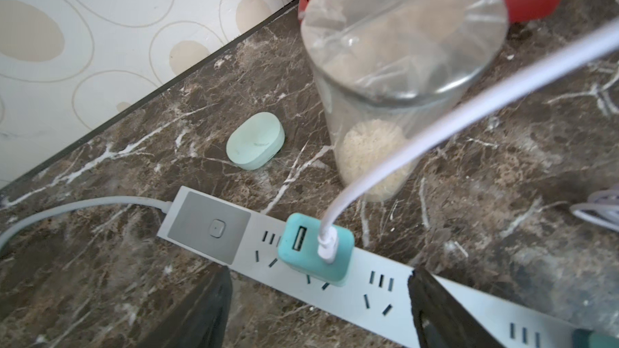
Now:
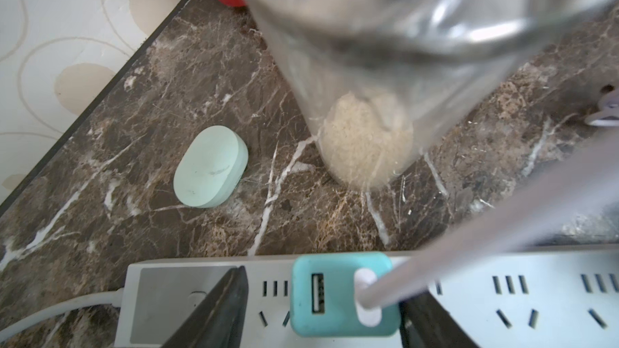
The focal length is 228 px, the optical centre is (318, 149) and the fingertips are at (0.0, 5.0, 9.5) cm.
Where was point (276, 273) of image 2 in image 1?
[276, 229]
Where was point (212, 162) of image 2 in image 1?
[257, 136]
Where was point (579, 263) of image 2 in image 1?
[513, 314]
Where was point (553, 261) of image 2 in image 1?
[491, 303]
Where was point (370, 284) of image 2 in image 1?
[332, 236]
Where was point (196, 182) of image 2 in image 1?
[242, 146]
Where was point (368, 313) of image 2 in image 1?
[325, 250]
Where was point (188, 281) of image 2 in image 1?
[216, 211]
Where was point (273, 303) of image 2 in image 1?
[267, 248]
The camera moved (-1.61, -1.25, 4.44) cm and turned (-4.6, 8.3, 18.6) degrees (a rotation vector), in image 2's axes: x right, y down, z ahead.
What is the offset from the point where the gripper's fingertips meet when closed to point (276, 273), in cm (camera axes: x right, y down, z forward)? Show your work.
In image 1: (276, 229)
Lens distortion: small
Without the rotation = (276, 229) rotated by (4.6, -8.3, -18.6) degrees = (268, 226)
Shift in y = 226 - 273 = -47 px
Pixels from centre = 226 - 149 = 77 px
Depth = (focal length * move down - pixels from centre * move ahead) / shift = (228 * (-1.25) - 77 * 4.44) / (-47) = (-285 - 341.88) / (-47) = -626.88 / (-47) = 13.3 cm
Right of the camera: about -2.4 cm
Down from the camera: about 6.8 cm
Offset = (right, down, depth) - fingertips = (-2.4, 6.8, 13.3) - (0.0, 5.0, 9.5) = (-2.4, 1.8, 3.8) cm
Would closing now pinch that exact spot? no
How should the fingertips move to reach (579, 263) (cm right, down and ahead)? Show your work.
In image 1: (513, 314)
Lens distortion: small
Without the rotation = (513, 314) rotated by (4.6, -8.3, -18.6) degrees = (488, 218)
Shift in x = 488 - 579 = -91 px
Pixels from centre = 488 - 318 = 170 px
Depth = (focal length * move right - pixels from centre * move ahead) / shift = (228 * (-1.61) - 170 * 4.44) / (-91) = (-367.08 - 754.8) / (-91) = -1121.88 / (-91) = 12.3 cm
Right of the camera: about 14.1 cm
Down from the camera: about 5.8 cm
Offset = (right, down, depth) - fingertips = (14.1, 5.8, 12.3) - (0.0, 5.0, 9.5) = (14.1, 0.8, 2.8) cm
Would closing now pinch that exact spot? no
